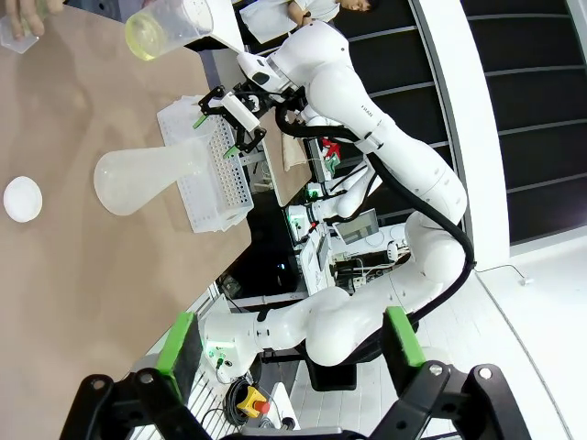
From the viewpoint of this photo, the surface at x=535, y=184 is 3.987 m away.
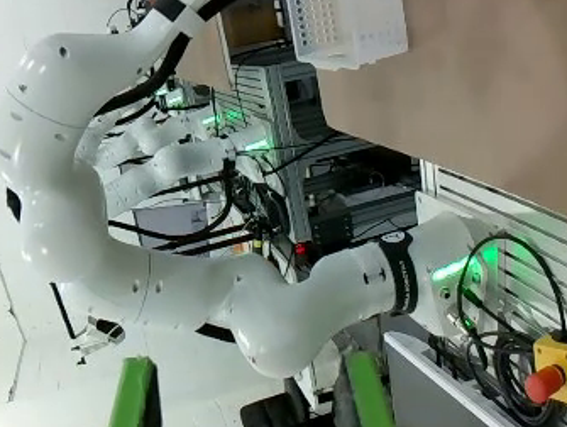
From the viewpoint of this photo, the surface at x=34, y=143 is 0.610 m away.
